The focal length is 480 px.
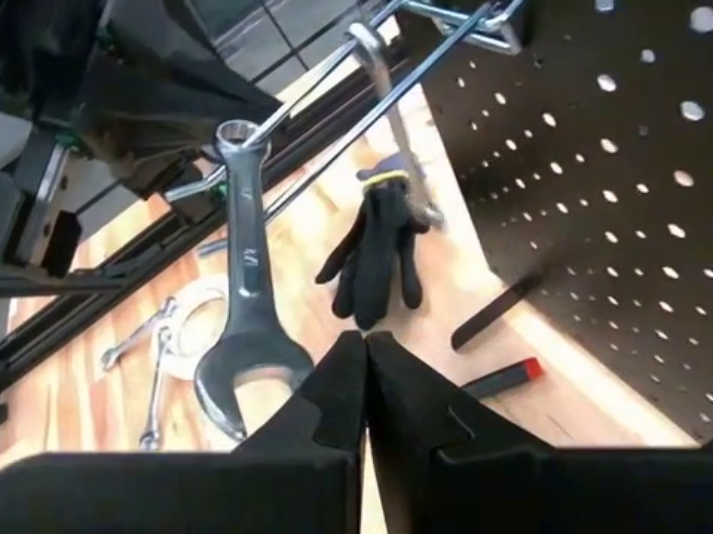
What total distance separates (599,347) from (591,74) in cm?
20.4

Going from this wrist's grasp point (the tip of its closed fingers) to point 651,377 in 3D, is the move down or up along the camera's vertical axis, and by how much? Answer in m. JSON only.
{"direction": "down", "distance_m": 0.042}

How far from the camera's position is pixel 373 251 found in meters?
0.40

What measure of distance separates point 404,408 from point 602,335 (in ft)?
0.83

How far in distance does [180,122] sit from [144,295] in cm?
44.9

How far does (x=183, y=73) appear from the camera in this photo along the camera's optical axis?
0.610 feet

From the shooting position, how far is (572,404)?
324mm

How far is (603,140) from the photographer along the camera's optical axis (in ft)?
0.54

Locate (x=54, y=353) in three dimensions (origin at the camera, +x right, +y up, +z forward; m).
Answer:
(-0.390, -0.112, 0.590)

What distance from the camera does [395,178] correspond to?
43.6 cm

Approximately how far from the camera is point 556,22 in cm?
14.5

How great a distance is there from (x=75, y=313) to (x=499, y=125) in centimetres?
58.3

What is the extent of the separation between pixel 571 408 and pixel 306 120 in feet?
1.52

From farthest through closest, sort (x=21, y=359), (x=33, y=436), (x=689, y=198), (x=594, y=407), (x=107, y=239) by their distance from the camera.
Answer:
(x=107, y=239), (x=21, y=359), (x=33, y=436), (x=594, y=407), (x=689, y=198)

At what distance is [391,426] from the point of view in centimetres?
7.8

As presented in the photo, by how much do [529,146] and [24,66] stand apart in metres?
0.20

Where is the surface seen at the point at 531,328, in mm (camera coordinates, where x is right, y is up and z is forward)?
(128, -45, 363)

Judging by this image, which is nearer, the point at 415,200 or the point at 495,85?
the point at 495,85

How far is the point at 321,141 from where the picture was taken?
595 mm

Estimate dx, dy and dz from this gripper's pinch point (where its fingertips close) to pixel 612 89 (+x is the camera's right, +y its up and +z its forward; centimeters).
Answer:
(7.3, 7.1, 3.8)

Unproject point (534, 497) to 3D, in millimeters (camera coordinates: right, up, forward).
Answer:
(14, -18, 38)

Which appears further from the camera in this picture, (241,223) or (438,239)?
(438,239)

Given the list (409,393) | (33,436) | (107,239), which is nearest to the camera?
(409,393)

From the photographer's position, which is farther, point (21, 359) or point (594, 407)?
point (21, 359)

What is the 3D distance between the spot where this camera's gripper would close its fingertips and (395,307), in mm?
313

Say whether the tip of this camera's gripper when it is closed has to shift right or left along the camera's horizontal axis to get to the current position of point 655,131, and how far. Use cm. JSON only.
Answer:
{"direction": "right", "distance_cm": 8.4}

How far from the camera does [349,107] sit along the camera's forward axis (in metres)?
0.60
